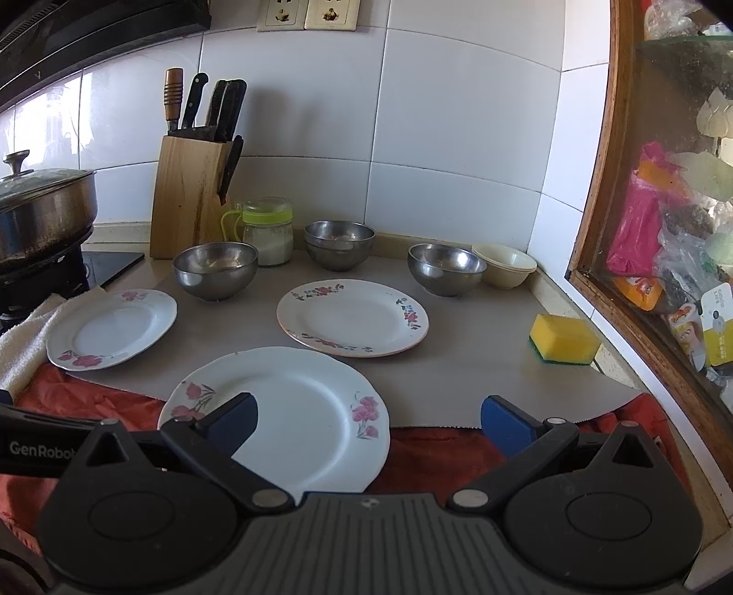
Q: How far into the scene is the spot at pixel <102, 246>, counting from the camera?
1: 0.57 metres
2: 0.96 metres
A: 1
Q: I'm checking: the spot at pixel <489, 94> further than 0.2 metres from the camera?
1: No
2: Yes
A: 2
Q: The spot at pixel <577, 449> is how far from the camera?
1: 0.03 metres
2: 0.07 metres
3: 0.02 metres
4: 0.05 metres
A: 2
